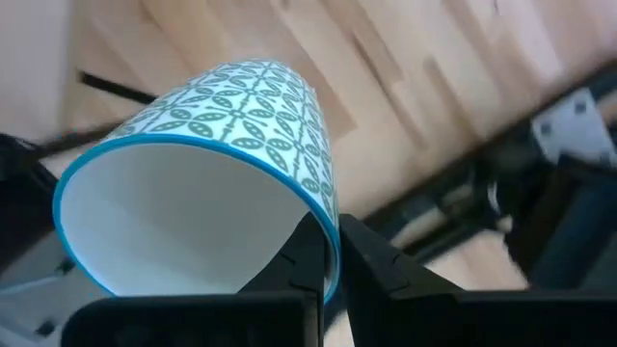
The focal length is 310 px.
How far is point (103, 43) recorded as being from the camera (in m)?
0.280

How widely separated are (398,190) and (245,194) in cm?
21.6

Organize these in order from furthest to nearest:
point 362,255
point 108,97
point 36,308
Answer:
1. point 36,308
2. point 108,97
3. point 362,255

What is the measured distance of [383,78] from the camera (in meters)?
0.284

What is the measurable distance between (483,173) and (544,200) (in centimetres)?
9.0

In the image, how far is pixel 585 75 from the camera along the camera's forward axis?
0.279 m

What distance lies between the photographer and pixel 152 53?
0.282 meters

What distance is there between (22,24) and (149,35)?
112mm

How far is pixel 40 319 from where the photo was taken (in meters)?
1.246

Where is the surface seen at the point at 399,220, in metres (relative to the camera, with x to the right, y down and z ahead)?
(0.089, 0.044, 0.300)

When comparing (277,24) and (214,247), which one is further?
(277,24)

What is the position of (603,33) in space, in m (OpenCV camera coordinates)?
(0.255, -0.120, 0.268)

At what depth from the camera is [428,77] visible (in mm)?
283

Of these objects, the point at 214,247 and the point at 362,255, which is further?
the point at 214,247

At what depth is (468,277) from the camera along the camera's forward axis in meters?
0.344

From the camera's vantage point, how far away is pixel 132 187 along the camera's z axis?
11.5cm

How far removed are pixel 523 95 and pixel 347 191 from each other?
0.605 feet
